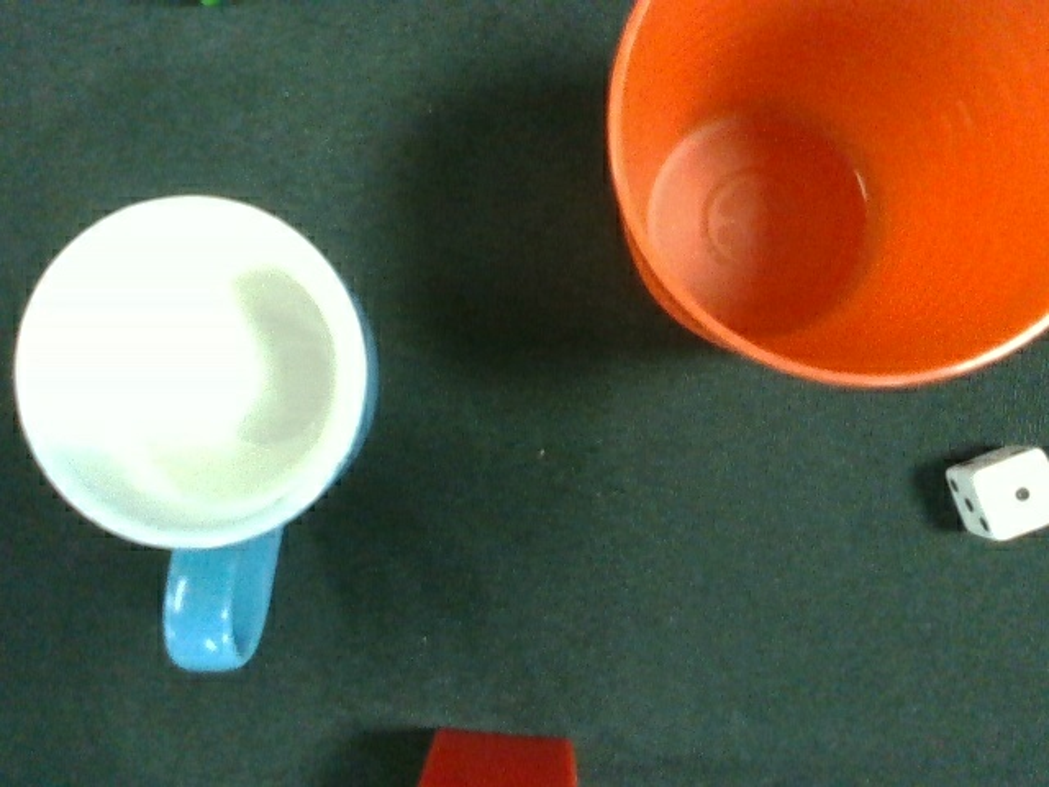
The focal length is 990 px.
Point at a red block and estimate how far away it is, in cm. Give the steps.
Pixel: (464, 758)
Edges: (428, 758), (574, 758)
Size in pixels = 574 − 428 = 146 px
Physical size ≈ 3.2 cm
Depth = focal length × physical size / size in pixels = 990 × 3.2 / 146 = 21.7 cm
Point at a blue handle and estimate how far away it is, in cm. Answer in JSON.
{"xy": [220, 589], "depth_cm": 18.2}
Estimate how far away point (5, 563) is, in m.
0.231
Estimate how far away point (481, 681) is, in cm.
22.9
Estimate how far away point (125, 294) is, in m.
0.190
